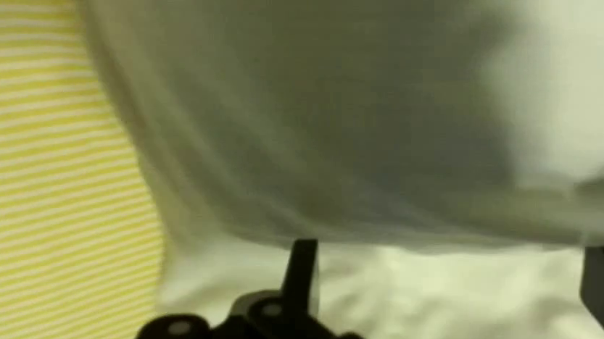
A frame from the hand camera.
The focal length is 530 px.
Between the surface at 4,94 and the surface at 214,335, the one lying at greater depth is the surface at 4,94.
The photo places the surface at 62,1 at a depth of 300 millimetres.
In terms of distance to the camera, between the surface at 25,121 and the surface at 239,322 the larger belongs to the surface at 25,121.
The depth at the surface at 9,127 is 317 millimetres.
The z-distance from the camera to the surface at 77,154 is 342 millimetres.
